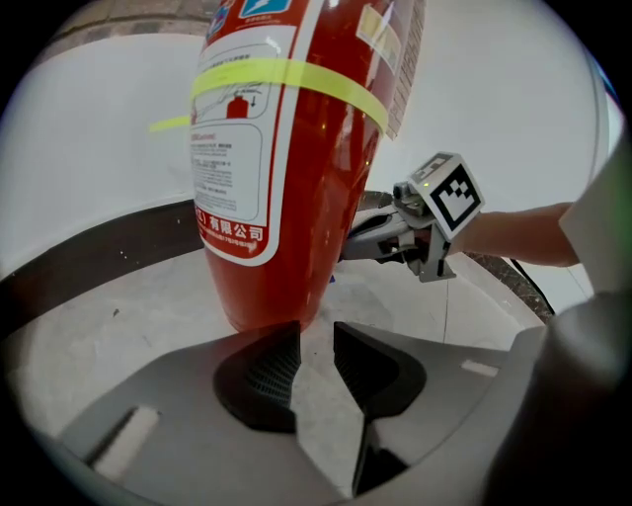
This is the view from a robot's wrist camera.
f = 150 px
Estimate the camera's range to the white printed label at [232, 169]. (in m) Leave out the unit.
0.053

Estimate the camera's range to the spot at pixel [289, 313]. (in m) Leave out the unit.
0.121

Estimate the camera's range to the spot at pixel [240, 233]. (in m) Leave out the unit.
0.070

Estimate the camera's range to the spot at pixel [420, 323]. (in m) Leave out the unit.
0.208

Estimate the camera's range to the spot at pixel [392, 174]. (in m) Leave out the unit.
0.678

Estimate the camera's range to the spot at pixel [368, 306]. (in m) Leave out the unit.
0.222

